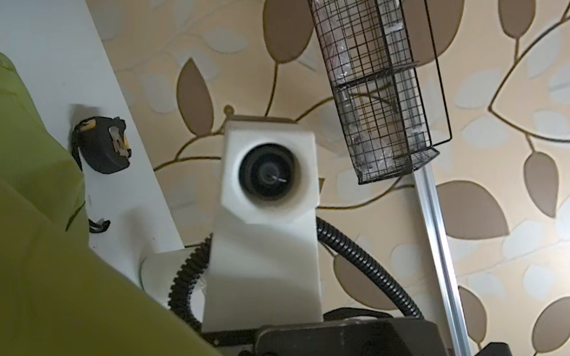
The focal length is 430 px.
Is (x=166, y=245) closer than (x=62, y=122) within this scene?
No

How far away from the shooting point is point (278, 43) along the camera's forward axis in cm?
71.8

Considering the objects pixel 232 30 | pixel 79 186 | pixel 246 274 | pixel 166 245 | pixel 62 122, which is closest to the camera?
pixel 246 274

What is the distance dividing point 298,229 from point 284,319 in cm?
3.8

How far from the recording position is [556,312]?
69.3cm

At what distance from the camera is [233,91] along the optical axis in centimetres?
74.3

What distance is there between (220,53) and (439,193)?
411mm

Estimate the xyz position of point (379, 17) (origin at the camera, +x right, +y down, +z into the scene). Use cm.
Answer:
(14.0, -20.8, 64.2)

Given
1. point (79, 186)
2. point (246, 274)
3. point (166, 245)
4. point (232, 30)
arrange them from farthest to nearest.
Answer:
point (232, 30), point (166, 245), point (79, 186), point (246, 274)

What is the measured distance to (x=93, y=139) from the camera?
0.556 metres

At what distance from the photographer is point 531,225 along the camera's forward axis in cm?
67.9

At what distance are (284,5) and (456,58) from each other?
0.273 metres

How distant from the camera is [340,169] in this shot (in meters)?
0.730

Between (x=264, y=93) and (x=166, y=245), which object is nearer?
(x=166, y=245)

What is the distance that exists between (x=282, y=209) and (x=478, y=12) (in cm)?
59.7

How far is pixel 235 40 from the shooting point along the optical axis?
730mm

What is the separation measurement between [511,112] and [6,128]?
25.39 inches

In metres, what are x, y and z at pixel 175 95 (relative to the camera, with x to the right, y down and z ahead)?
(-0.170, -0.118, 0.759)

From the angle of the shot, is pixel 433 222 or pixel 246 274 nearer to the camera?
pixel 246 274

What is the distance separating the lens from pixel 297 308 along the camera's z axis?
188 mm

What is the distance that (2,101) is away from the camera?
39.6 centimetres

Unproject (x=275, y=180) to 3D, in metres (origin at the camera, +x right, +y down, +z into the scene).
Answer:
(-0.003, 0.003, 0.190)

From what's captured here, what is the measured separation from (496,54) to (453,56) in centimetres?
6.5
